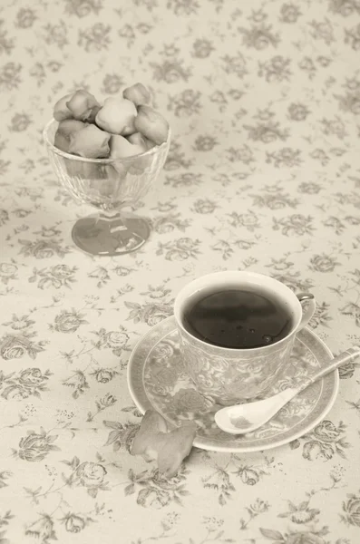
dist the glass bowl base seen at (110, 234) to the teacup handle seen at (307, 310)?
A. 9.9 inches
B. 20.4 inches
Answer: A. 9.9 inches
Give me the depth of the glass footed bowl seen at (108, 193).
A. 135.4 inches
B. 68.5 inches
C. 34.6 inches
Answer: C. 34.6 inches
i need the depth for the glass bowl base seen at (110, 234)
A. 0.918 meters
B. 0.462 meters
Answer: A. 0.918 meters
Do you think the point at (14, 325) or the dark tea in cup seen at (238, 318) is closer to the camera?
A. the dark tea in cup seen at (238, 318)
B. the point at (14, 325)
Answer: A. the dark tea in cup seen at (238, 318)
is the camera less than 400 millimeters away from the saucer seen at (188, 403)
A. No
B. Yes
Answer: A. No
